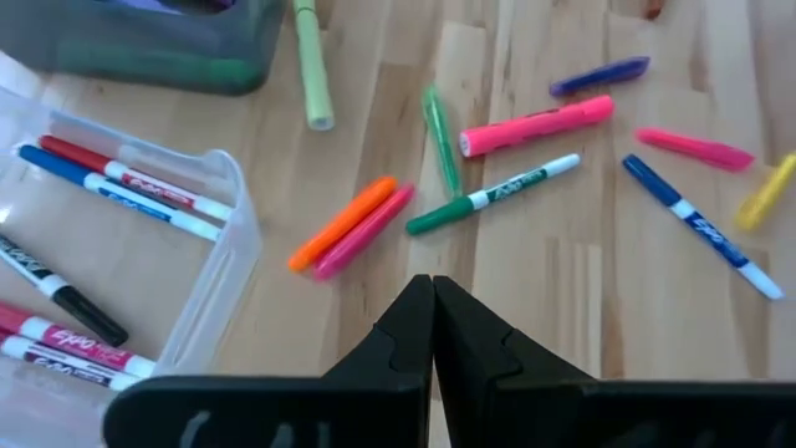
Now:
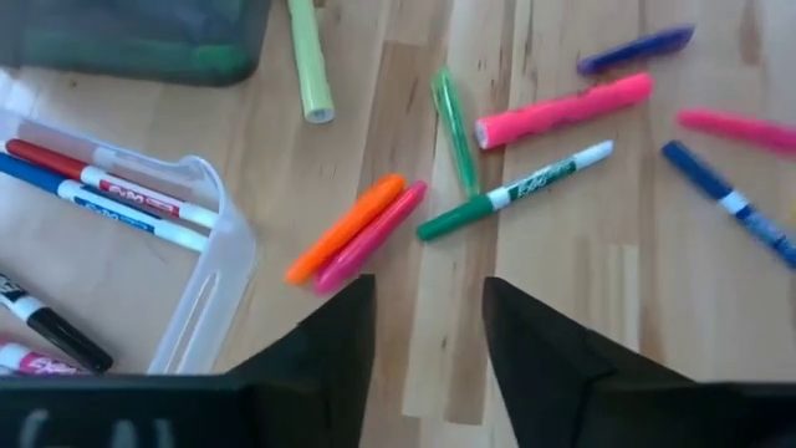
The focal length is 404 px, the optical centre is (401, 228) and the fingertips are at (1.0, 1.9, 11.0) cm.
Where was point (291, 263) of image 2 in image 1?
[293, 253]
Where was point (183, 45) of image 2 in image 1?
[200, 59]
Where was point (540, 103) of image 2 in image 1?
[516, 120]
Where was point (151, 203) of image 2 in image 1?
[168, 195]
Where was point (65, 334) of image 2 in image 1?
[86, 309]
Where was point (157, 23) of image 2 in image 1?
[178, 39]
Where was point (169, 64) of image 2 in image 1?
[188, 74]
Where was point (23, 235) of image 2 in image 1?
[47, 222]
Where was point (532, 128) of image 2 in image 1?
[508, 141]
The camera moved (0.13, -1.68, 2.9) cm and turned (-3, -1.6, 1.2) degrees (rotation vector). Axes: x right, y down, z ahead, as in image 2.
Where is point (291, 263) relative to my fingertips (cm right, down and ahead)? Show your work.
Match in image 1: (293, 253)
Lens distortion: small
Corrected for the turn = (293, 253) rotated by (3, 1.6, -1.2) degrees = (306, 234)
Parallax in y = 234 − 263 = -29 px
Pixels from centre = 234 − 228 = 6 px
Depth = (focal length × move down − pixels from centre × move ahead) ÷ parallax = (404 × (-1.68) − 6 × 2.9) ÷ (-29) = (-678.72 − 17.4) ÷ (-29) = -696.12 ÷ (-29) = 24.0 cm
Right of the camera = (x − centre x) × depth ÷ focal length = (291 − 401) × 24.0 ÷ 404 = -6.5 cm
Down from the camera = (y − centre y) × depth ÷ focal length = (263 − 228) × 24.0 ÷ 404 = 2.1 cm
Offset = (right, down, depth) − fingertips = (-6.5, 2.1, 24.0) − (1.0, 1.9, 11.0) = (-7.5, 0.2, 13.0) cm
Is that point where the fingertips would close? no
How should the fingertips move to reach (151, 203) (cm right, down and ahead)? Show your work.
Match in image 1: (168, 195)
Lens distortion: small
Corrected for the turn = (168, 195) rotated by (3, 1.6, -1.2) degrees = (181, 179)
Parallax in x = 181 − 151 = 30 px
Pixels from centre = 181 − 401 = -220 px
Depth = (focal length × move right − pixels from centre × move ahead) ÷ parallax = (404 × 0.13 − (-220) × 2.9) ÷ 30 = (52.52 − (-638)) ÷ 30 = 690.52 ÷ 30 = 23.0 cm
Right of the camera ≈ -14.4 cm
Down from the camera ≈ -1.4 cm
Offset = (right, down, depth) − fingertips = (-14.4, -1.4, 23.0) − (1.0, 1.9, 11.0) = (-15.4, -3.3, 12.0) cm
Is that point where the fingertips would close? no
